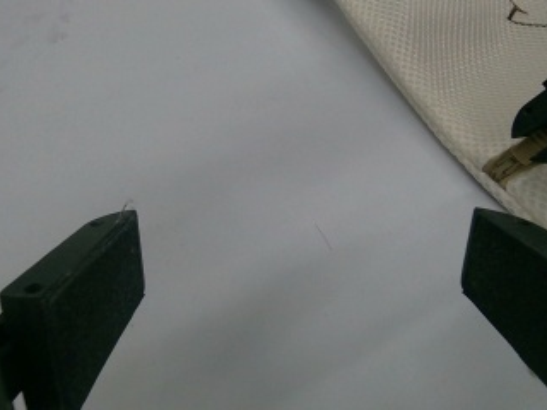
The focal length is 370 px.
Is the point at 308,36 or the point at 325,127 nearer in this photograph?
the point at 325,127

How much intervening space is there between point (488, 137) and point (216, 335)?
6.33 inches

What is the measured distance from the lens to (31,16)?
245 mm

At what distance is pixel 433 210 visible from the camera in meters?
0.170

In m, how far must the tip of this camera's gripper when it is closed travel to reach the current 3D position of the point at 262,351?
0.053

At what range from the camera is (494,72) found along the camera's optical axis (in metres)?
0.217

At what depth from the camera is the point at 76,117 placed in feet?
0.646

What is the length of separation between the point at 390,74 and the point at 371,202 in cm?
8.7

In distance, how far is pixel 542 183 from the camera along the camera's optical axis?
174mm

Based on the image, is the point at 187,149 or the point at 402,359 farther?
the point at 187,149

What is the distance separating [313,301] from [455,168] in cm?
9.9

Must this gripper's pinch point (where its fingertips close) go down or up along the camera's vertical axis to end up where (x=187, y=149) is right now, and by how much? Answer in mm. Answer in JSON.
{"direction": "up", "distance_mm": 35}

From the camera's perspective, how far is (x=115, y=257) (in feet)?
0.262

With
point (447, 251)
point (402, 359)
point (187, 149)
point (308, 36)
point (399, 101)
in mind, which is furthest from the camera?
point (308, 36)

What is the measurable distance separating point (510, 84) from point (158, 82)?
0.200 m

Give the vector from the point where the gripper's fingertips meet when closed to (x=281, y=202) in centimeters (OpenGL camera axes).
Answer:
(-0.3, 0.9, -5.7)

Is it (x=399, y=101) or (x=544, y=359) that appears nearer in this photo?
(x=544, y=359)

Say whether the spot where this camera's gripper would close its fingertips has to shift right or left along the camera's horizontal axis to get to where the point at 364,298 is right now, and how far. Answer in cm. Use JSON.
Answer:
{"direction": "right", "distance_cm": 3.0}

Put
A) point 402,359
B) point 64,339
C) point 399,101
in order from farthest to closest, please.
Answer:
1. point 399,101
2. point 402,359
3. point 64,339

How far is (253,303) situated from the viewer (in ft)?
0.478

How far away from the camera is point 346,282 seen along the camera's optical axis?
15.1cm

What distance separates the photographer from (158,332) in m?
0.139

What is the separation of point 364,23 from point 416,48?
1.31 inches

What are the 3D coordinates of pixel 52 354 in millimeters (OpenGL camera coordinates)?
(-37, -25, -60)

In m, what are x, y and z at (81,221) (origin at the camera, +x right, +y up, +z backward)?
(-0.086, -0.007, -0.163)

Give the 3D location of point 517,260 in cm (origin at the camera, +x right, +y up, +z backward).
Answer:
(5.1, -1.2, -7.9)
